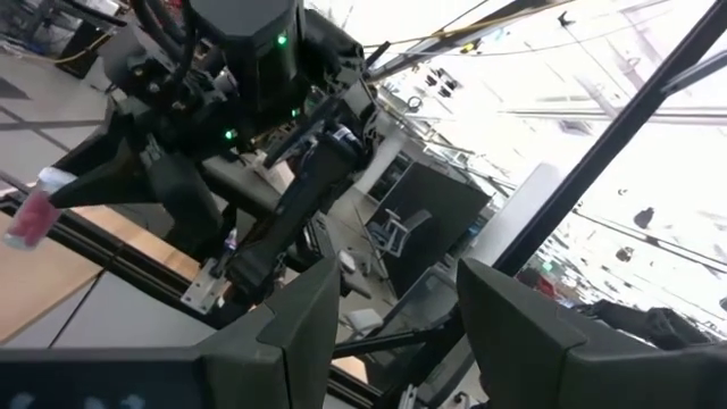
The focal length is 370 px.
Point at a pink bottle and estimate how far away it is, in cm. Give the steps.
Location: (36, 216)
Endpoints: (17, 248), (62, 172)
Apparent span = sqrt((62 - 17)^2 + (248 - 172)^2) = 88 px
Actual span ≈ 6.5 cm
Distance = focal length * actual span / apparent span = 370 * 6.5 / 88 = 27.3 cm
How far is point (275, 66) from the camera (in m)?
0.272
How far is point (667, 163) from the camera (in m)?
3.557
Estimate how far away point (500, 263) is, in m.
0.677
